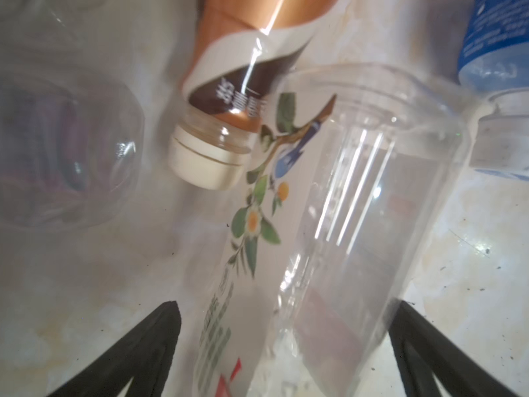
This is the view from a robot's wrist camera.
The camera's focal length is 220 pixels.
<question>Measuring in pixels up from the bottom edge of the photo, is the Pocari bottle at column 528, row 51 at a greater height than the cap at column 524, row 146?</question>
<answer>Yes.</answer>
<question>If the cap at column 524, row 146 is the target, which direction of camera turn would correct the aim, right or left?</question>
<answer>Right.</answer>
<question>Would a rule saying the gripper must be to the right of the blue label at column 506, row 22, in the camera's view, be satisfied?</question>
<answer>No.</answer>
